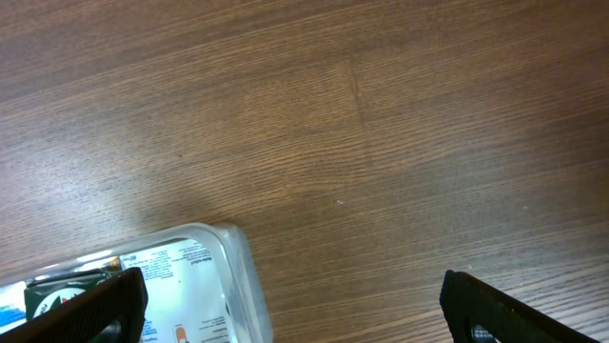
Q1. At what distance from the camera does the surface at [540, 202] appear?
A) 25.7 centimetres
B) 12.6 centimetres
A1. A

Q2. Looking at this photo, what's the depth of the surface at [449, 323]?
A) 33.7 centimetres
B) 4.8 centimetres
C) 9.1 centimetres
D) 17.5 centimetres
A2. C

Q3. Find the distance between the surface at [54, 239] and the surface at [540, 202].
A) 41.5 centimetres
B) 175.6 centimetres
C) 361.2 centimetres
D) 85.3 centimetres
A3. A

